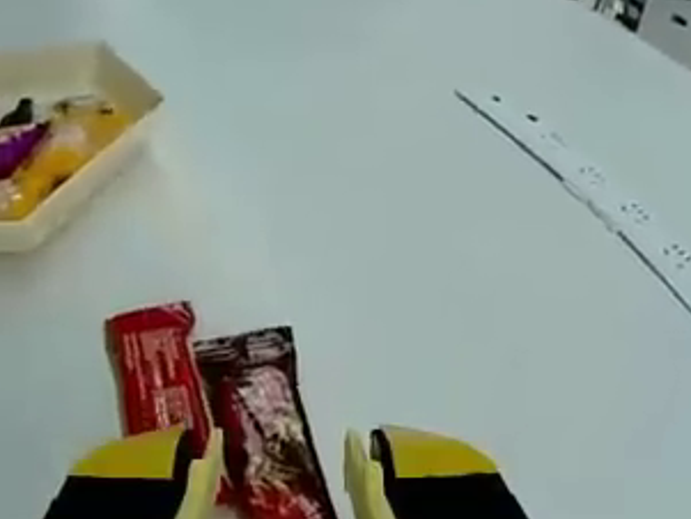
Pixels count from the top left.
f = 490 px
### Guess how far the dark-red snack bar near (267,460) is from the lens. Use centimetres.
14.2 cm or so.

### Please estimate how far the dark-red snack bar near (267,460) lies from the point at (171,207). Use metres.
~0.143 m

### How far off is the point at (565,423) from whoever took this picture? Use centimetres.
It's 17.8 cm away.

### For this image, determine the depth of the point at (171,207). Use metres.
The point at (171,207) sits about 0.233 m away.

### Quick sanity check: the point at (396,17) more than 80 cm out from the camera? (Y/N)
N.

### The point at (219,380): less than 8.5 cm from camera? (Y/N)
N.

